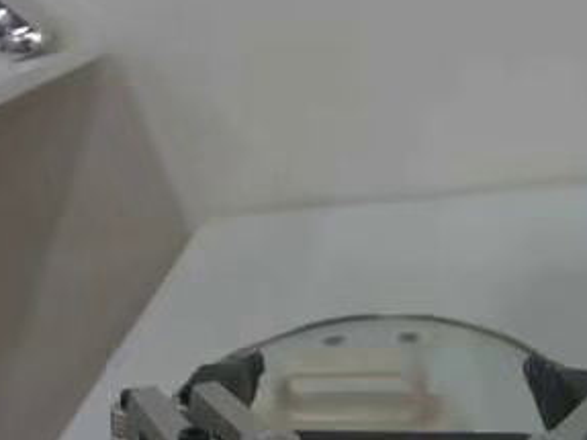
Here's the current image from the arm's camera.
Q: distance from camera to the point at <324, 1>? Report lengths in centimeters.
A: 65.3 centimetres
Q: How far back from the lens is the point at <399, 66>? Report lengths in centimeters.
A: 66.6 centimetres
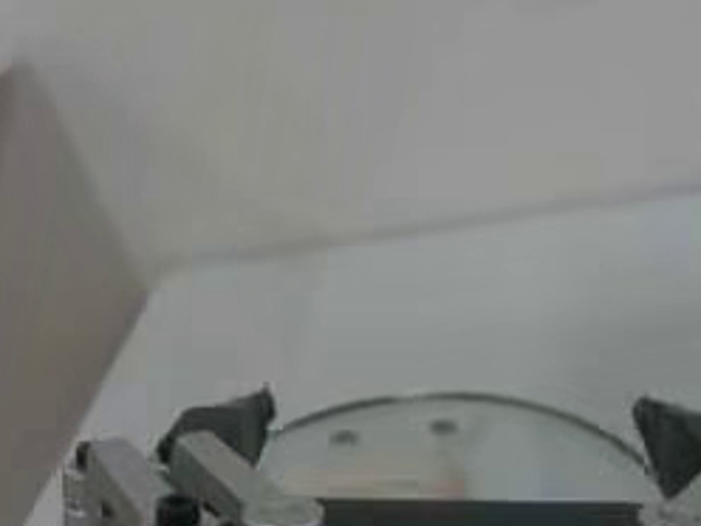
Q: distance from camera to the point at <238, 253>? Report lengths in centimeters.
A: 78.1 centimetres
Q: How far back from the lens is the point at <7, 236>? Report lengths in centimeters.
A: 79.5 centimetres
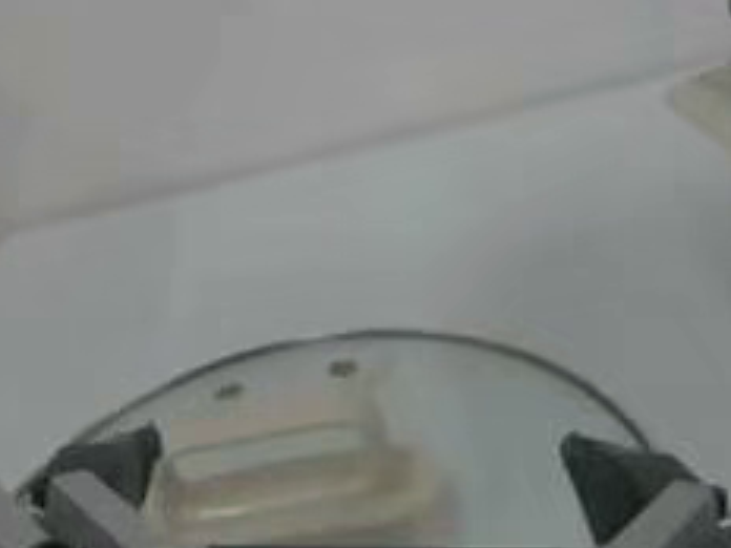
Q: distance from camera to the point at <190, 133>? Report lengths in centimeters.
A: 70.7 centimetres
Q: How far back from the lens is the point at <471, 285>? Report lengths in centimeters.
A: 53.8 centimetres
